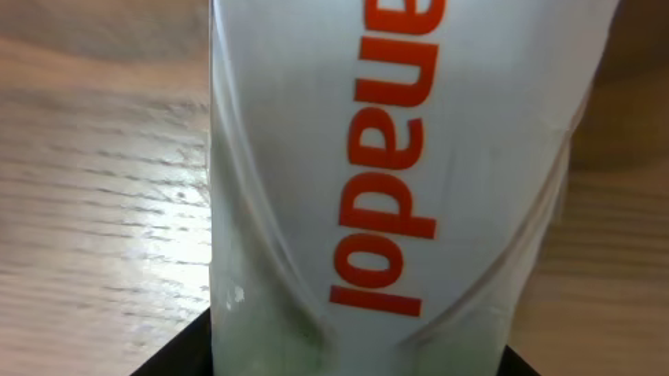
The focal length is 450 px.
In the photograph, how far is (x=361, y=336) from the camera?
67 millimetres

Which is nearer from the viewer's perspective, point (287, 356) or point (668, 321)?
point (287, 356)

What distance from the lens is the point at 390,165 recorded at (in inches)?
2.40

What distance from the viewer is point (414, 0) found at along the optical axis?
0.183ft

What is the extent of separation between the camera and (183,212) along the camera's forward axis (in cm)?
11.5

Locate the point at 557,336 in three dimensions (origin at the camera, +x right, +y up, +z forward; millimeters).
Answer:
(60, -40, 121)

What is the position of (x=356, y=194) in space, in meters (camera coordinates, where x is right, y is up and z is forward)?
(0.003, -0.001, 0.062)

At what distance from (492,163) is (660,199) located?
71mm

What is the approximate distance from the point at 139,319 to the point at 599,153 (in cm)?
12.8

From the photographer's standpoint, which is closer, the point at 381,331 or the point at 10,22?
the point at 381,331

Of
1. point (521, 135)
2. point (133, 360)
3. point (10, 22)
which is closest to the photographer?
point (521, 135)

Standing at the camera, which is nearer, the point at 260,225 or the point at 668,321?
the point at 260,225

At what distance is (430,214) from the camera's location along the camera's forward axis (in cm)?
6.2

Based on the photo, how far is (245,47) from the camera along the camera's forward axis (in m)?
0.060

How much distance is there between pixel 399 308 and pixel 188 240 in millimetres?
71

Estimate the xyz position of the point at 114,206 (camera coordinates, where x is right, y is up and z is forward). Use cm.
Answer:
(-5.7, -0.5, 11.5)

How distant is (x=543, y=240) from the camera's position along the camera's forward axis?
0.363 feet

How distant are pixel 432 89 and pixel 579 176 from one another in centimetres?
6.5

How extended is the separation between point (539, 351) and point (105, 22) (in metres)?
0.138

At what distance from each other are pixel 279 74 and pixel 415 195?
2.5 centimetres

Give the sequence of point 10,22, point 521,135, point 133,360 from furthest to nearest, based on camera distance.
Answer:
point 133,360 > point 10,22 > point 521,135

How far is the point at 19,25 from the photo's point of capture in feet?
0.327

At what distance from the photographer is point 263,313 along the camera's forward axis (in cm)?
6.9
